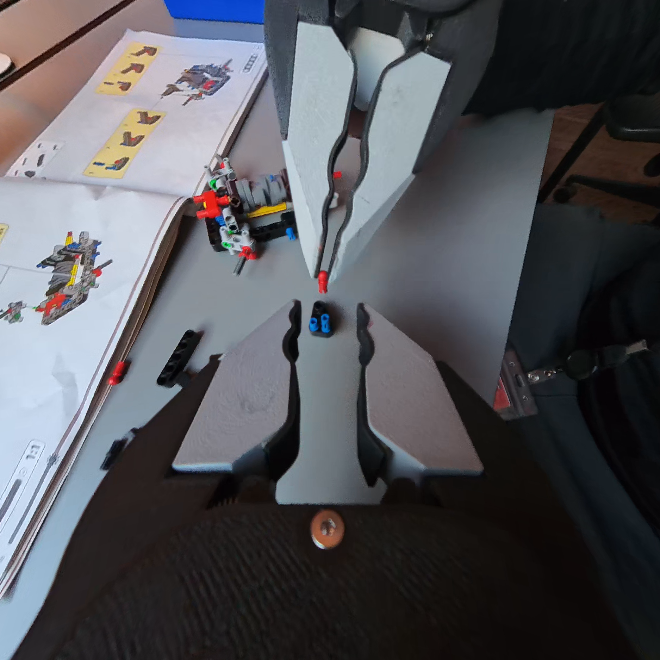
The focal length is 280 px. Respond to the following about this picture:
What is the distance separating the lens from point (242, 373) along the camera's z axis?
0.09m

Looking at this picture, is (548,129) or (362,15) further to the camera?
(548,129)

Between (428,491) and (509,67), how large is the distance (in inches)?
12.54

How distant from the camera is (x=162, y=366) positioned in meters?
0.19

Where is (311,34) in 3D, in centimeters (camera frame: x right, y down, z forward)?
(-0.7, -11.7, 11.3)

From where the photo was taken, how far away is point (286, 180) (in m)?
0.22

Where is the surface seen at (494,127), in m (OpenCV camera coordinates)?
(0.155, -0.191, 0.268)

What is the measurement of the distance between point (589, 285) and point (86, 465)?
1.534 ft

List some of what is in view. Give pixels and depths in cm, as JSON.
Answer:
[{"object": "grey table", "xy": [449, 249], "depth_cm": 21.4}, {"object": "red pin", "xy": [322, 281], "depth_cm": 15.6}, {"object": "open instruction booklet", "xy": [83, 249], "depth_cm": 21.6}, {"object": "partly built model", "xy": [244, 212], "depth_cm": 22.0}]

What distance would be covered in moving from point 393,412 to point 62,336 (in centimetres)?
22.6

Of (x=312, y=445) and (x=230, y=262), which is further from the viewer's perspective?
(x=230, y=262)

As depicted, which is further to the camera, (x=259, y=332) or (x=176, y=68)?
(x=176, y=68)

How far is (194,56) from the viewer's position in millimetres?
335

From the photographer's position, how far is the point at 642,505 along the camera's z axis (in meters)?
0.23

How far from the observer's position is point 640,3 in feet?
0.68

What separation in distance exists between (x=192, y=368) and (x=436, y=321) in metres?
0.16

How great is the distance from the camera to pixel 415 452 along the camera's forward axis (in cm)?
6.6

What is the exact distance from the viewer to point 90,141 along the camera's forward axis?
0.900 feet
